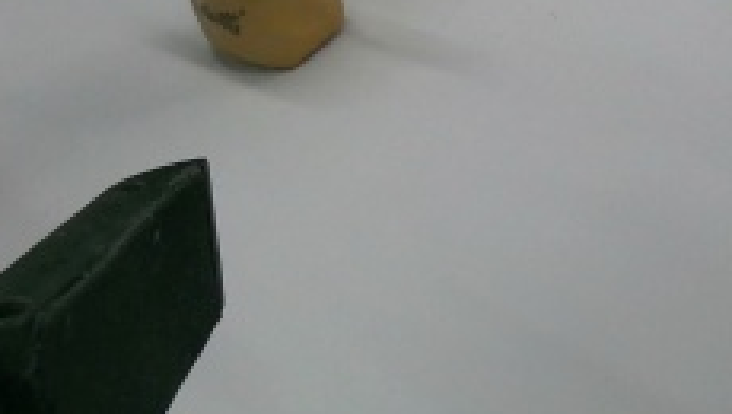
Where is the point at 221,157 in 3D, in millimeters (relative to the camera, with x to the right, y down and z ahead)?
(-68, -25, 346)

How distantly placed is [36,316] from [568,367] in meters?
0.198

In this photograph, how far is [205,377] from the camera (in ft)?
0.860

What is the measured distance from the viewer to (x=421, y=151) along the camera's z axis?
0.321 meters

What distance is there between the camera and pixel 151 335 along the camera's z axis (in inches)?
3.19

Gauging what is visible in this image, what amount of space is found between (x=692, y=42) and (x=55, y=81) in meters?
0.361

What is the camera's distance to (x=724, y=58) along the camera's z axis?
322 millimetres

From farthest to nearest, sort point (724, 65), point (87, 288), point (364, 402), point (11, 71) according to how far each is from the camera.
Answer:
point (11, 71) > point (724, 65) > point (364, 402) > point (87, 288)

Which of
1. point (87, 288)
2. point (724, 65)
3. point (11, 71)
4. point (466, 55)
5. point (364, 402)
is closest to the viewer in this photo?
point (87, 288)

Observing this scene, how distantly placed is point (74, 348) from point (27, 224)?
299 mm

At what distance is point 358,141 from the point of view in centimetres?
33.5

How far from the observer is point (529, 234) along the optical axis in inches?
10.81

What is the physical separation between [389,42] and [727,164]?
7.62 inches

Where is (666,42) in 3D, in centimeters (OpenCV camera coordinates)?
(15.8, -8.6, 34.0)

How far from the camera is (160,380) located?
0.083 meters

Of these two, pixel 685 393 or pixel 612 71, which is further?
pixel 612 71

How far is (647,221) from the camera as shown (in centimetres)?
26.6

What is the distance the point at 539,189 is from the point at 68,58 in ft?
1.006

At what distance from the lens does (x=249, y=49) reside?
378 millimetres

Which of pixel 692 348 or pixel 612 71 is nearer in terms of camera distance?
pixel 692 348

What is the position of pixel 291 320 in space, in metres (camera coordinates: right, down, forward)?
(-0.027, 0.042, 0.271)

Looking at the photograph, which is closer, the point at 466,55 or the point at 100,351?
the point at 100,351

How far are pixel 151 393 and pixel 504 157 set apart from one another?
24.4 cm
